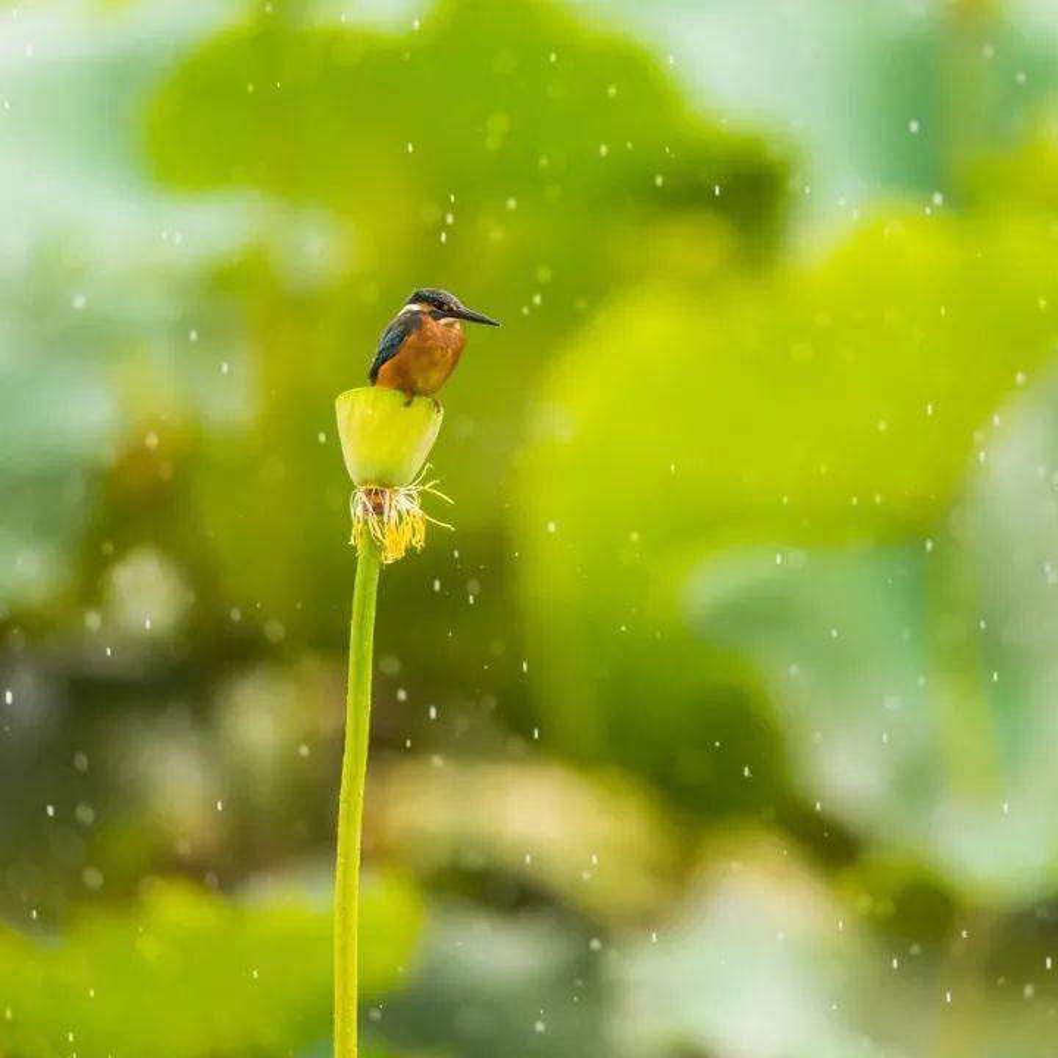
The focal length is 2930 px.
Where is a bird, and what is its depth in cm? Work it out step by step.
Position in the image: (422, 343)
Edges: (388, 387), (457, 300)
Apparent span = √((457 − 388)² + (387 − 300)²) = 111 px
True span ≈ 9.8 cm
Depth = focal length × true span / apparent span = 2930 × 9.8 / 111 = 258.7 cm
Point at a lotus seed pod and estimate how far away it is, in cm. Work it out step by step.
Position in the image: (385, 435)
Edges: (337, 398), (422, 463)
Apparent span = √((422 − 337)² + (463 − 398)²) = 107 px
True span ≈ 9.1 cm
Depth = focal length × true span / apparent span = 2930 × 9.1 / 107 = 249.2 cm
